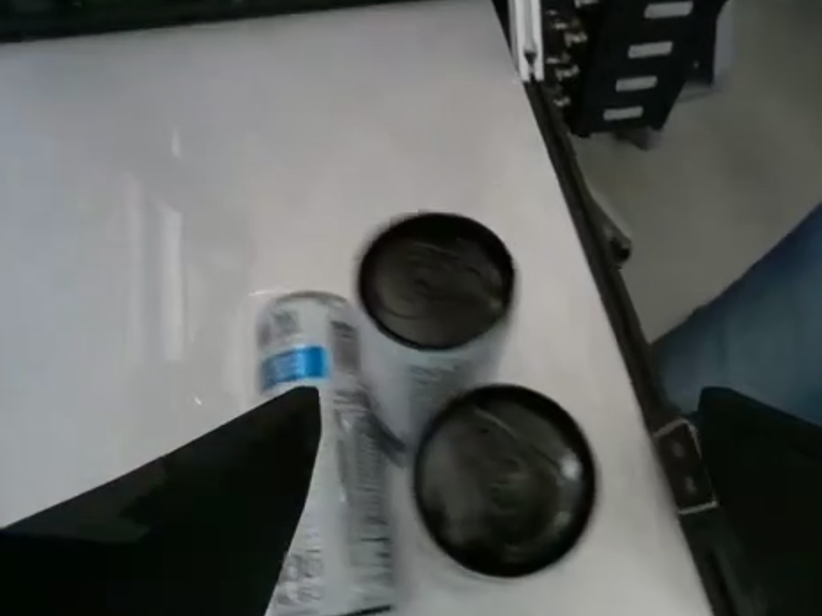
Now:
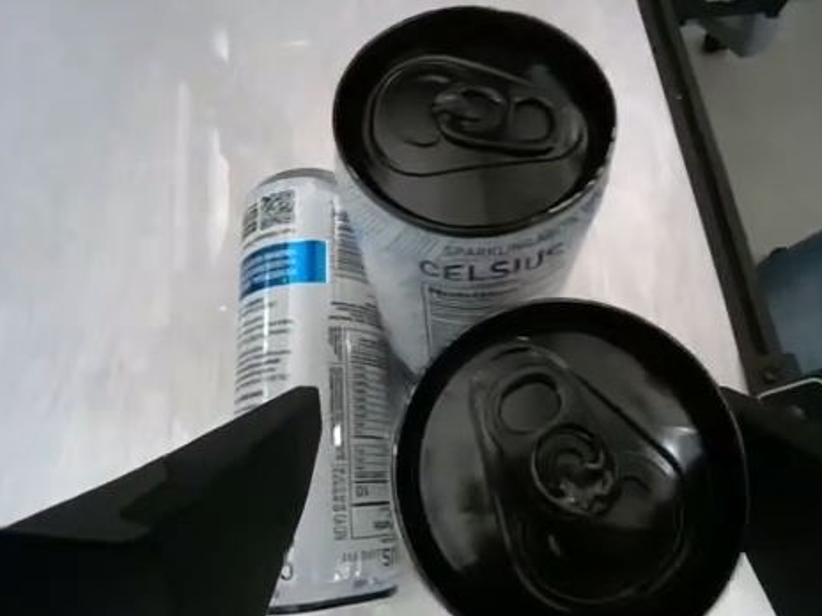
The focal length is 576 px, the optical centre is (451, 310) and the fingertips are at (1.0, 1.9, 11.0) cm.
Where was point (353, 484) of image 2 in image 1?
[359, 525]
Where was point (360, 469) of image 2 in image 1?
[364, 515]
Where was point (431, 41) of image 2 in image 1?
[408, 234]
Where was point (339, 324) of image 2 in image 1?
[340, 407]
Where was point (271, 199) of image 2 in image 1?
[283, 316]
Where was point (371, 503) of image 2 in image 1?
[373, 539]
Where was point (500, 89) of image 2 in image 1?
[450, 263]
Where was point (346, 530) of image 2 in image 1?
[356, 559]
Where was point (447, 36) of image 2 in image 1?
[417, 230]
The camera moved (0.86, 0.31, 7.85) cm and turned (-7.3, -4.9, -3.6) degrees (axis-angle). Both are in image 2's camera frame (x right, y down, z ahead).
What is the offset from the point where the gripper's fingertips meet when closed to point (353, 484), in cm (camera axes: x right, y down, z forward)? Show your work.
Match in image 1: (359, 525)
Lens distortion: small
With the camera's turn undone = (359, 525) rotated by (7.3, 4.9, 3.6) degrees = (401, 439)
Parallax in x = 401 - 353 = 48 px
Pixels from centre = 401 - 451 = -50 px
Depth = (focal length · move right - pixels from centre · move ahead) / parallax = (576 · 0.86 - (-50) · 7.85) / 48 = (495.36 - (-392.5)) / 48 = 887.86 / 48 = 18.5 cm
Right of the camera = (x - centre x) · depth / focal length = (353 - 451) · 18.5 / 576 = -3.1 cm
Down from the camera = (y - centre y) · depth / focal length = (484 - 310) · 18.5 / 576 = 5.6 cm
Offset = (right, down, depth) - fingertips = (-3.1, 5.6, 18.5) - (1.0, 1.9, 11.0) = (-4.1, 3.7, 7.5) cm
Between the fingers? no
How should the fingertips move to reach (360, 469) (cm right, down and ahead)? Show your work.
Match in image 1: (364, 515)
Lens distortion: small
With the camera's turn undone = (364, 515) rotated by (7.3, 4.9, 3.6) degrees = (406, 430)
Parallax in x = 406 - 360 = 46 px
Pixels from centre = 406 - 451 = -45 px
Depth = (focal length · move right - pixels from centre · move ahead) / parallax = (576 · 0.86 - (-45) · 7.85) / 46 = (495.36 - (-353.25)) / 46 = 848.61 / 46 = 18.4 cm
Right of the camera = (x - centre x) · depth / focal length = (360 - 451) · 18.4 / 576 = -2.9 cm
Down from the camera = (y - centre y) · depth / focal length = (469 - 310) · 18.4 / 576 = 5.1 cm
Offset = (right, down, depth) - fingertips = (-2.9, 5.1, 18.4) - (1.0, 1.9, 11.0) = (-3.9, 3.2, 7.4) cm
Between the fingers? no
